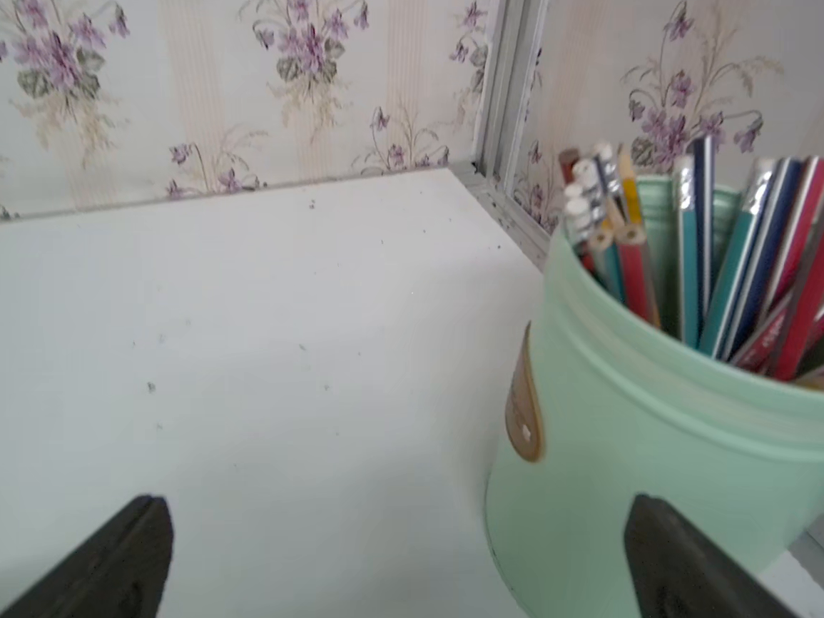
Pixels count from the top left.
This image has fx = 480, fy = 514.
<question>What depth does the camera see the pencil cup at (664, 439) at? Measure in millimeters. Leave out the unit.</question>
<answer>131</answer>
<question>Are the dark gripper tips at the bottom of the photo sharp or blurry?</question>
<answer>Blurry</answer>
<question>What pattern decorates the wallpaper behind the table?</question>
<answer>The wallpaper has purple flowers with leaves on a pale background with stripes.</answer>
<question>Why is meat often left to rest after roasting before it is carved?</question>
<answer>Resting lets the meat hold on to more of its juices when it is cut.</answer>
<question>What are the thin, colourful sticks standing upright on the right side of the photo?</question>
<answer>Pencils</answer>
